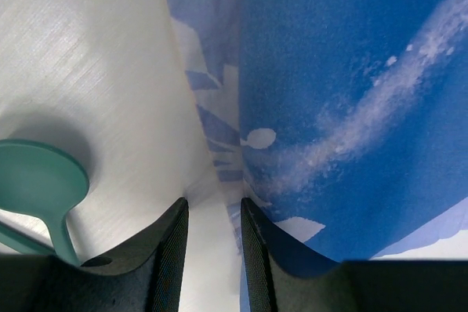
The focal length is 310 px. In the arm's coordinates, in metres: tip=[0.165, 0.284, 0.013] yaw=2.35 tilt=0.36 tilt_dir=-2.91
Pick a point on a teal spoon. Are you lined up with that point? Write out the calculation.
Teal spoon: at (30, 178)
Going straight down, the gripper lands at: (212, 203)
Offset right in the image: about -0.072 m
Offset up in the image: about 0.029 m
Image right, in the arm's axes = (cos(yaw), sin(yaw)) = (cos(2.35), sin(2.35)) = (-0.703, 0.711)
Image up, in the arm's axes = (-sin(yaw), cos(yaw)) = (-0.711, -0.703)
Move = offset right * image right + offset up * image up = -0.072 * (-0.703, 0.711) + 0.029 * (-0.711, -0.703) = (0.030, -0.072) m
Goal = tip + move = (0.165, 0.284) + (0.030, -0.072) = (0.195, 0.212) m
Length of the move = sqrt(0.030^2 + (-0.072)^2) = 0.078 m
Lined up (within 0.02 m)? 0.078 >= 0.02, so no
